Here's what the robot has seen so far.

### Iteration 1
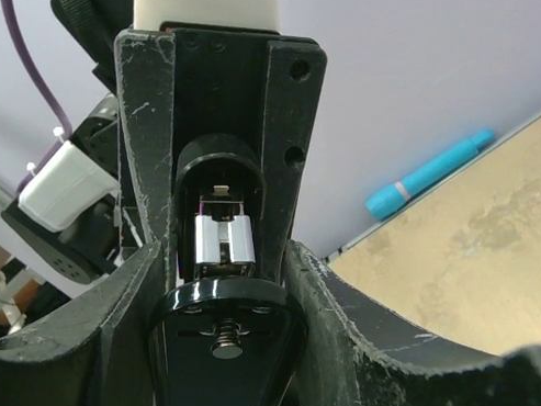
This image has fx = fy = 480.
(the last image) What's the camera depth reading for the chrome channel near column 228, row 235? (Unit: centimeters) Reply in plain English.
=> It's roughly 13.4 centimetres from the lens.

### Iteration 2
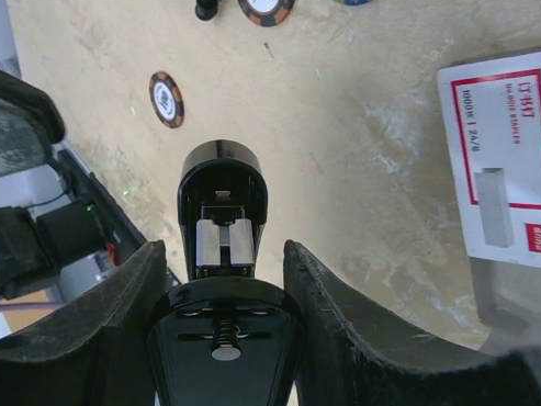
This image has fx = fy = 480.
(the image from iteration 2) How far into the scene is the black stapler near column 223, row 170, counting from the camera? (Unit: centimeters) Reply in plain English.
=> It's roughly 14.4 centimetres from the lens.
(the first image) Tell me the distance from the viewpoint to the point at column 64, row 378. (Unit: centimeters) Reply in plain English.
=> Depth: 6.0 centimetres.

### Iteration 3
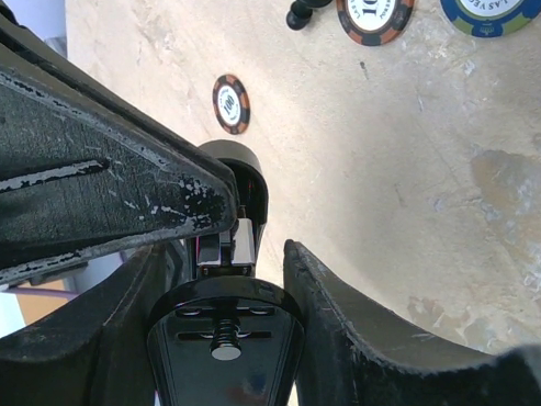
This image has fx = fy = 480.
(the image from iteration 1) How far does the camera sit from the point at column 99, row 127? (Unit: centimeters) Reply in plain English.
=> I'd estimate 31.2 centimetres.
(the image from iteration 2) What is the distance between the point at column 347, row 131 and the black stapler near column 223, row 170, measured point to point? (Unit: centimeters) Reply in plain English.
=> Estimated: 8.9 centimetres.

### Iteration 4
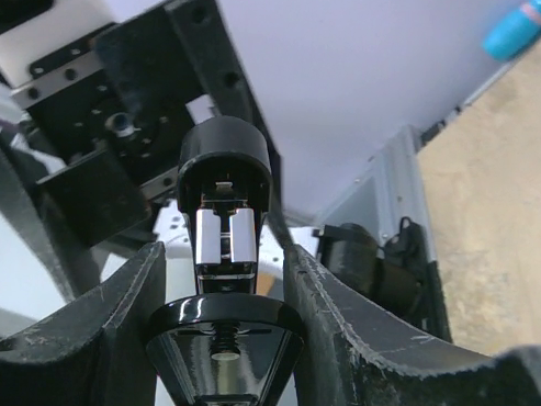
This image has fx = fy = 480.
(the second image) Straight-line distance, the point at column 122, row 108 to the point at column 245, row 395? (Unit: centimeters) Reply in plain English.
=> Somewhere around 32.0 centimetres.

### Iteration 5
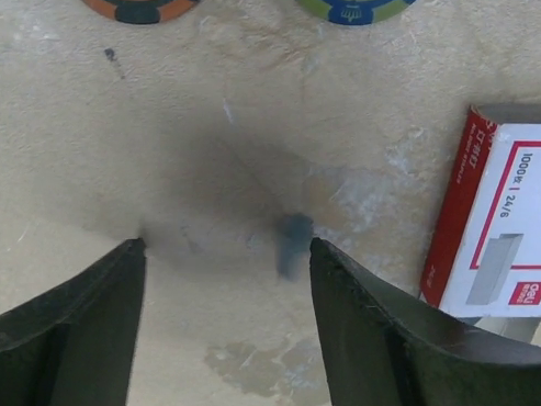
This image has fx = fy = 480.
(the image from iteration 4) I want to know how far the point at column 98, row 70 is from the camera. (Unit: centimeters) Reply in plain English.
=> I'd say 23.1 centimetres.
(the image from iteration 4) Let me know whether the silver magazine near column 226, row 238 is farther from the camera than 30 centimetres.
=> no
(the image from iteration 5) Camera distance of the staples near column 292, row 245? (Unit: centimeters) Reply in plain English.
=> Maybe 15.7 centimetres.
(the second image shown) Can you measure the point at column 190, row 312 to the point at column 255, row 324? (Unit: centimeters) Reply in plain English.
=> Approximately 1.4 centimetres.
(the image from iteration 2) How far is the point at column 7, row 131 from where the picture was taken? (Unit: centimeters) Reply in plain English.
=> It's roughly 10.3 centimetres from the lens.
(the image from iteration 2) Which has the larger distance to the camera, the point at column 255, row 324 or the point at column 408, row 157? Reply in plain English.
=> The point at column 408, row 157, it's more distant.
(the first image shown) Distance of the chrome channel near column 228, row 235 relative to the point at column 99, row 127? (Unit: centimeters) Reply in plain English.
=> Somewhere around 21.4 centimetres.
